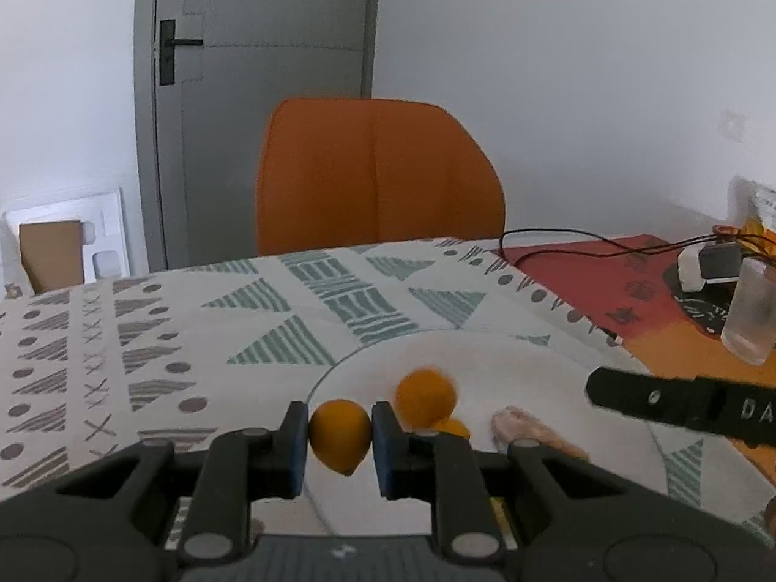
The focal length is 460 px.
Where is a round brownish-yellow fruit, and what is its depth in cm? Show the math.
Pixel: (338, 425)
Opposite edges: (323, 463), (356, 403)
Size in pixels = sqrt((356 - 323)^2 + (463 - 403)^2) = 68 px
Physical size ≈ 2.1 cm
Depth = focal length * physical size / size in pixels = 460 * 2.1 / 68 = 14.2 cm
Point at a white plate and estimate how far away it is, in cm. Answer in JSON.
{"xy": [494, 369], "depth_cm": 29.4}
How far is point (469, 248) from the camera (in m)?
0.537
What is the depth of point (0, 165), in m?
1.190
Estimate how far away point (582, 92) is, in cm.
83.1
